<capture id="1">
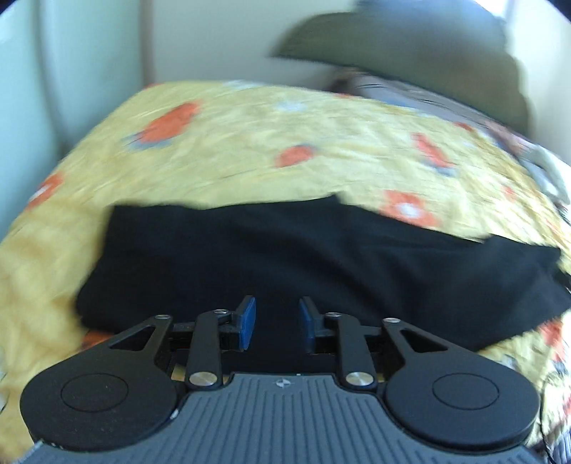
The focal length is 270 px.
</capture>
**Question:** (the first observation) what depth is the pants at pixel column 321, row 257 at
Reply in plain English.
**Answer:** Relative to the camera, the pants at pixel column 321, row 257 sits at a depth of 284 millimeters.

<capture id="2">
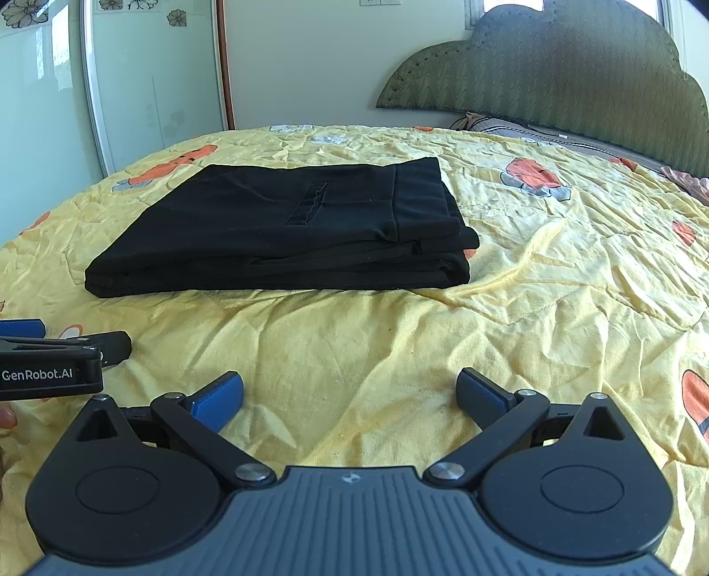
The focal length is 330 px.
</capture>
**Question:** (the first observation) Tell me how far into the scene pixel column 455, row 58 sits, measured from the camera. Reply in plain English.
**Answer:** The estimated depth of pixel column 455, row 58 from the camera is 1080 millimeters.

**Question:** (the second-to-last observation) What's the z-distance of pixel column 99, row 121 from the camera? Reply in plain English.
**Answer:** Along the camera's viewing axis, pixel column 99, row 121 is 858 millimeters out.

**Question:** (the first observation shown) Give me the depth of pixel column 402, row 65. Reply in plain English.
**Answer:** Pixel column 402, row 65 is at a depth of 1184 millimeters.

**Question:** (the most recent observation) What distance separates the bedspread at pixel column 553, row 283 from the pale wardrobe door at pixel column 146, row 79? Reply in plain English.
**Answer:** distance from the bedspread at pixel column 553, row 283 to the pale wardrobe door at pixel column 146, row 79 is roughly 1324 millimeters

